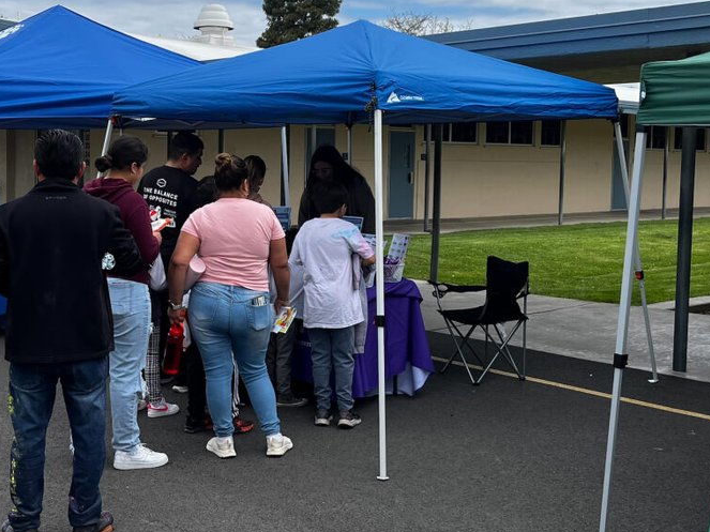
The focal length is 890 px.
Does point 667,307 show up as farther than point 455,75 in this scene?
Yes

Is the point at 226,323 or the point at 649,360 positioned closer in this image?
the point at 226,323

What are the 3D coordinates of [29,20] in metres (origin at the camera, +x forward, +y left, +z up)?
(8.44, 3.22, 2.43)

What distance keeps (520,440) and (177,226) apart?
98.6 inches

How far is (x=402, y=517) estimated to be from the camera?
429cm

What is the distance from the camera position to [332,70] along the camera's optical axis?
208 inches

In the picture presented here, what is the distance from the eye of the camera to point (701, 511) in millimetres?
4534

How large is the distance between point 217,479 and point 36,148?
6.67 ft

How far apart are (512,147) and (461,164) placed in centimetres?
201

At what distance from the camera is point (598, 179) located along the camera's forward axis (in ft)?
81.6

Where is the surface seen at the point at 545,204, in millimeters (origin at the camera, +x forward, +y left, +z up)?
(23751, -4923, 1615)

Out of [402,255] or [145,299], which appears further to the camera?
[402,255]

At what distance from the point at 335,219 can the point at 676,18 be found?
410 cm

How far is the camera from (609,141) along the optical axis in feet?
80.5

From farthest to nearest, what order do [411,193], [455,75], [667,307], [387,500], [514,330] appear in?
1. [411,193]
2. [667,307]
3. [514,330]
4. [455,75]
5. [387,500]

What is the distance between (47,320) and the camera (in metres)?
3.55

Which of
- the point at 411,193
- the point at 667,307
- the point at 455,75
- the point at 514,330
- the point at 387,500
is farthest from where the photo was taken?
the point at 411,193

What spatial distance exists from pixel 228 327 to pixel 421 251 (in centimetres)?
1134

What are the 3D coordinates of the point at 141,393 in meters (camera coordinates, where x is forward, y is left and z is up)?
(5.60, 1.36, -0.81)

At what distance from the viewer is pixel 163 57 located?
8.22 m

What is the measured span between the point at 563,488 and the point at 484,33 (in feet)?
19.9

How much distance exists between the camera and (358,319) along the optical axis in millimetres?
5602

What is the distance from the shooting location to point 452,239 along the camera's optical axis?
17.6m
